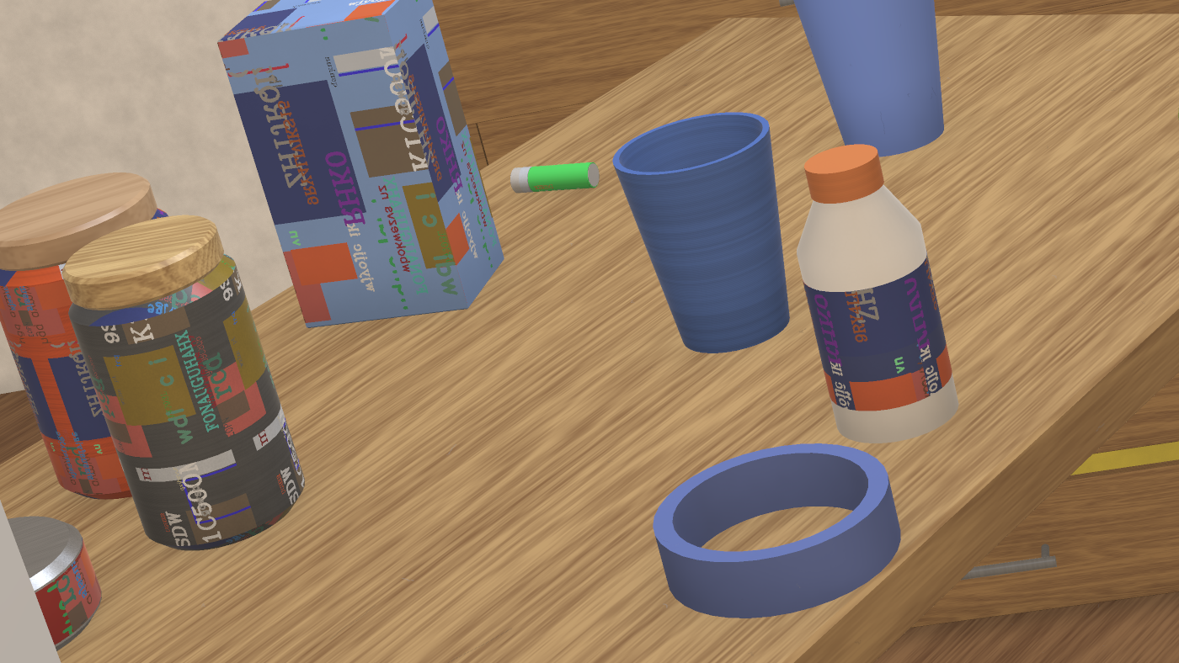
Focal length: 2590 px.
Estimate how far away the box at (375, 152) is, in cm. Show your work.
Real size ≈ 10.9 cm
Endpoints: (262, 184), (467, 126)
Size in the image = sqrt((467 - 262)^2 + (184 - 126)^2) = 213 px
Distance from the camera = focal length * real size / size in the image = 2590 * 10.9 / 213 = 132.5 cm
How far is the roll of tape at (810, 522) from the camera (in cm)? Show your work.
Real size ≈ 8.9 cm
Endpoints: (662, 559), (894, 502)
Size in the image = sqrt((894 - 662)^2 + (559 - 502)^2) = 239 px
Distance from the camera = focal length * real size / size in the image = 2590 * 8.9 / 239 = 96.4 cm
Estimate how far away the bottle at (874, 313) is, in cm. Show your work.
Real size ≈ 12.2 cm
Endpoints: (838, 147), (902, 439)
Size in the image = sqrt((902 - 838)^2 + (439 - 147)^2) = 299 px
Distance from the camera = focal length * real size / size in the image = 2590 * 12.2 / 299 = 105.7 cm
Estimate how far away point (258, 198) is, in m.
3.68
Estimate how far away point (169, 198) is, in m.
3.71
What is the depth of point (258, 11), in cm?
132.0
